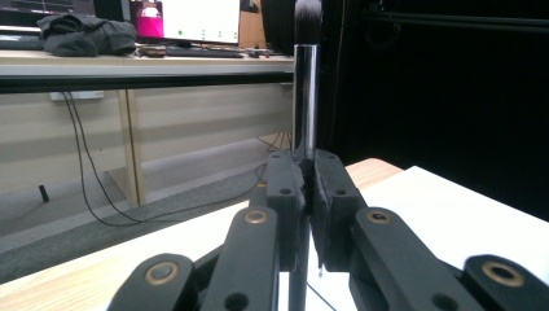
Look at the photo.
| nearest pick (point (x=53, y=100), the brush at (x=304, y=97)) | brush at (x=304, y=97) |
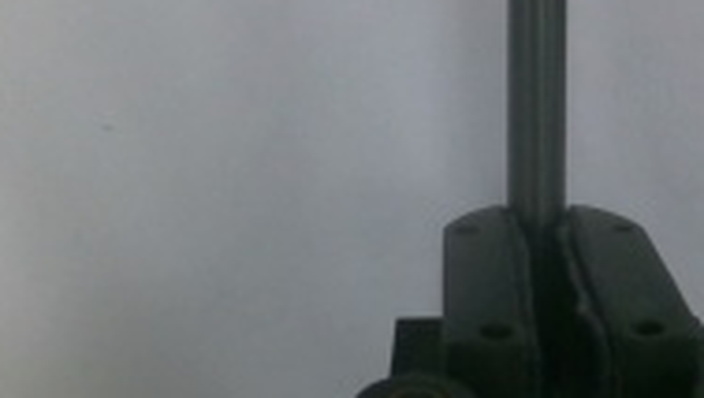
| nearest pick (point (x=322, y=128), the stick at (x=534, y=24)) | stick at (x=534, y=24) |
